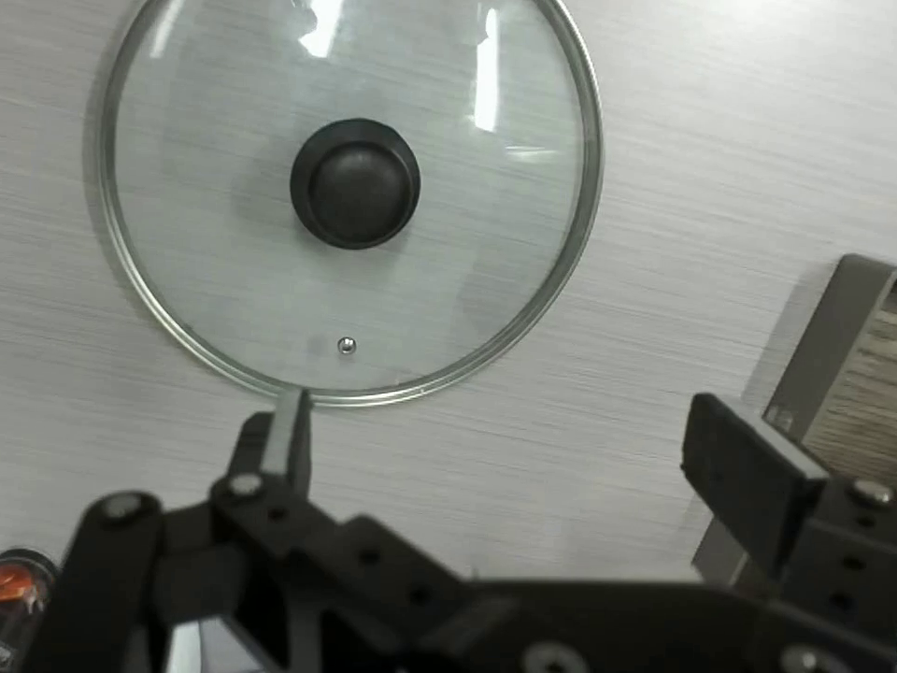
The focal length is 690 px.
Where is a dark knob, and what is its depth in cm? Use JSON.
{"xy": [354, 174], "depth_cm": 29.4}
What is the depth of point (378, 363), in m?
0.384
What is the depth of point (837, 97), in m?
0.350
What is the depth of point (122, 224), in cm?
34.7
